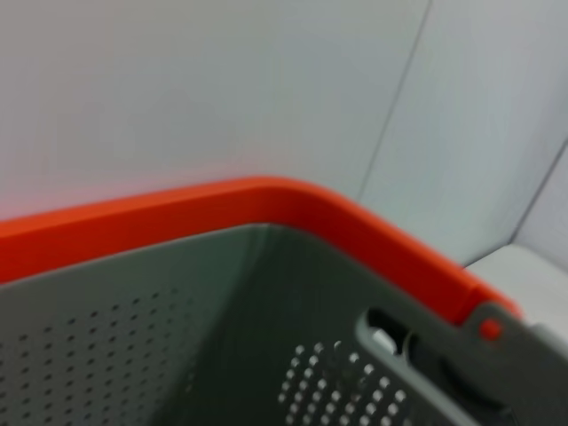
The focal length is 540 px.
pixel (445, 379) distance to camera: 11.2 inches
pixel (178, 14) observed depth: 7.8 inches
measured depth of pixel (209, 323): 11.7 inches
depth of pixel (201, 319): 11.5 inches
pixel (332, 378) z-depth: 11.6 inches
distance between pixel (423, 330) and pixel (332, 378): 2.6 inches
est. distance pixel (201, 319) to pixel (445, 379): 5.2 inches
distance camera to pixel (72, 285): 8.9 inches
